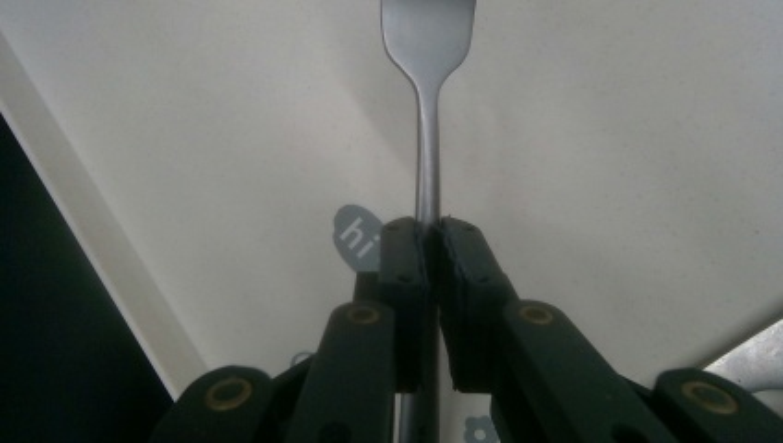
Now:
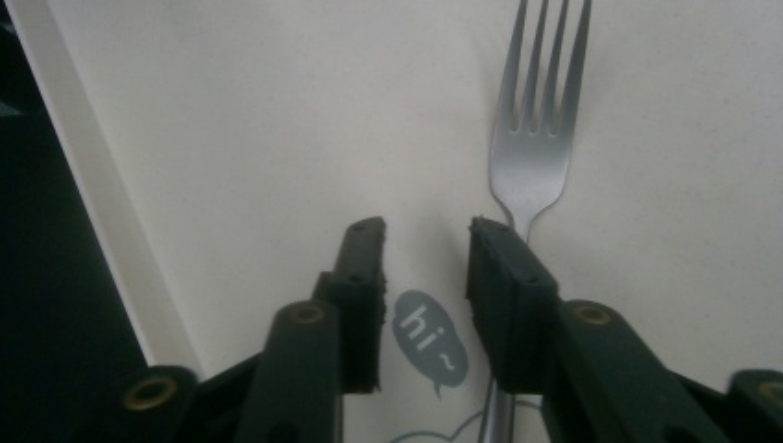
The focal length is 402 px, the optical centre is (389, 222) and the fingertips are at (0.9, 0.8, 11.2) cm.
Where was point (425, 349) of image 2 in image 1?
[364, 257]
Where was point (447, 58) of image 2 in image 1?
out of view
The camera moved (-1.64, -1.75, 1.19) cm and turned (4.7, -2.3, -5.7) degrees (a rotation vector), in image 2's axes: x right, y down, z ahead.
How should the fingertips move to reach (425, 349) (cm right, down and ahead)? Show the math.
In image 1: (364, 257)
Lens distortion: small
Corrected for the turn = (364, 257) rotated by (-4.7, 2.3, 5.7) degrees = (375, 289)
Shift in y = 289 - 349 = -60 px
Pixels from centre = 289 - 222 = 67 px
Depth = (focal length · move down - pixels from centre · move ahead) / shift = (402 · (-1.75) - 67 · 1.19) / (-60) = (-703.5 - 79.73) / (-60) = -783.23 / (-60) = 13.1 cm
Right of the camera = (x - centre x) · depth / focal length = (425 - 389) · 13.1 / 402 = 1.2 cm
Down from the camera = (y - centre y) · depth / focal length = (349 - 222) · 13.1 / 402 = 4.1 cm
Offset = (right, down, depth) - fingertips = (1.2, 4.1, 13.1) - (0.9, 0.8, 11.2) = (0.3, 3.3, 1.9) cm
If I closed now, would that point be between the fingertips? no
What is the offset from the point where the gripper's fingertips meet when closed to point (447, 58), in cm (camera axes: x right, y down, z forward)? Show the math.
In image 1: out of view, so can't triangulate
Estimated depth ≈ 13.6 cm
Right of the camera = (x - centre x) · depth / focal length = (447 - 389) · 13.6 / 402 = 2.0 cm
Down from the camera = (y - centre y) · depth / focal length = (58 - 222) · 13.6 / 402 = -5.5 cm
Offset = (right, down, depth) - fingertips = (2.0, -5.5, 13.6) - (0.9, 0.8, 11.2) = (1.1, -6.3, 2.4) cm
If I closed now, would that point be between the fingertips? no
